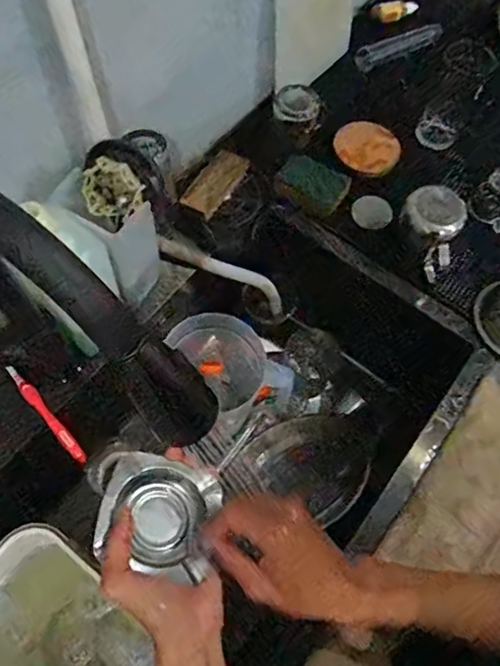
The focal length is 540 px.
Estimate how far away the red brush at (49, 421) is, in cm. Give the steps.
Edge pixels: (7, 366), (86, 464)
Real size parallel to the image plane ≈ 14.9 cm
Size in pixels = √((86 - 7)² + (464 - 366)²) = 126 px
Depth = focal length × real size / size in pixels = 540 × 14.9 / 126 = 63.9 cm
